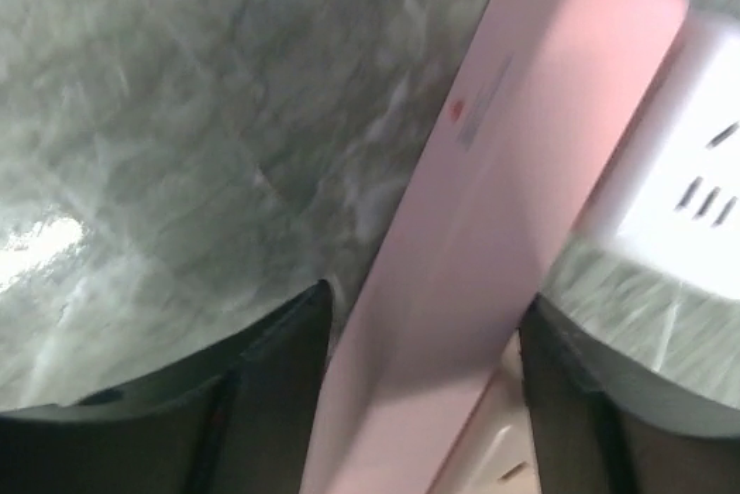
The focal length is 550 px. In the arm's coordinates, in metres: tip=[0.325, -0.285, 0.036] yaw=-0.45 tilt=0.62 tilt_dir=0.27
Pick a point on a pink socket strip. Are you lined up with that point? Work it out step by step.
Pink socket strip: pixel (491, 175)
Where the gripper would land if it went straight down: (424, 300)
Offset right in the image ≈ 0.006 m
Offset up in the image ≈ 0.042 m
Image right, in the arm's axes = (cos(yaw), sin(yaw)) = (cos(-0.45), sin(-0.45)) = (0.900, -0.435)
Image up, in the arm's axes = (-sin(yaw), cos(yaw)) = (0.435, 0.900)
Move = offset right × image right + offset up × image up = 0.006 × (0.900, -0.435) + 0.042 × (0.435, 0.900) = (0.024, 0.035) m
Target = tip + move = (0.325, -0.285) + (0.024, 0.035) = (0.349, -0.250) m
Distance to move = √(0.024² + 0.035²) = 0.042 m
Lined up (within 0.02 m)? 0.042 ≥ 0.02, so no
